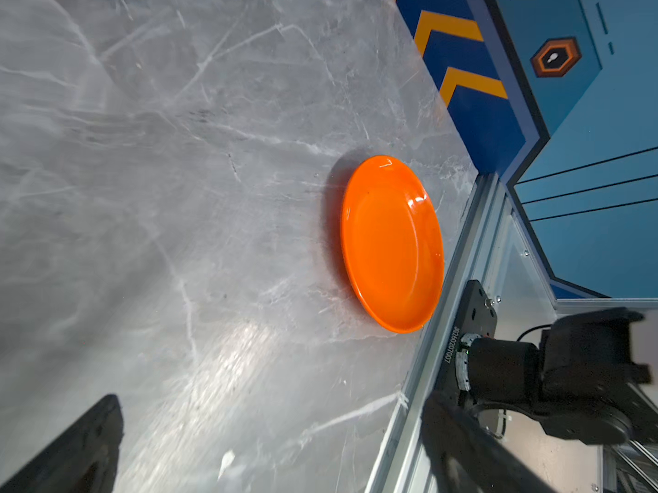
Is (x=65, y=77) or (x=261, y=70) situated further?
(x=261, y=70)

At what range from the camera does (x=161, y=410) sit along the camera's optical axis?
15.3 cm

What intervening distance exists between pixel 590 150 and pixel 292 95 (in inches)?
17.61

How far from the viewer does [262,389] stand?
0.20m

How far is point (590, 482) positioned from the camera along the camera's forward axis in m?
0.64

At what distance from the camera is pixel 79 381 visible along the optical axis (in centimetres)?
12.8

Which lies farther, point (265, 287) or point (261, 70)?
point (261, 70)

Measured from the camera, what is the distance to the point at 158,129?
167 millimetres

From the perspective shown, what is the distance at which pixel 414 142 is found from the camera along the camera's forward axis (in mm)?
382

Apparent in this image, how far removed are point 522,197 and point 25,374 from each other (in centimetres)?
64.1

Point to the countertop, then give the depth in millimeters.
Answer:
(240, 361), 189 millimeters

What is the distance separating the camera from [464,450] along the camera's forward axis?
0.288ft

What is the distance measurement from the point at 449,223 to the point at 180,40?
345mm

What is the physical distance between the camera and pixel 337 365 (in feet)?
0.81

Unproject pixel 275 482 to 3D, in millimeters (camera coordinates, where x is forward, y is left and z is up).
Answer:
(197, 35, -139)

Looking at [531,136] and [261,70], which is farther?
[531,136]

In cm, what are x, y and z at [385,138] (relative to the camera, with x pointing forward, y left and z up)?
(34.0, -5.6, 10.8)

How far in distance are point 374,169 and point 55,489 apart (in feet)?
0.92
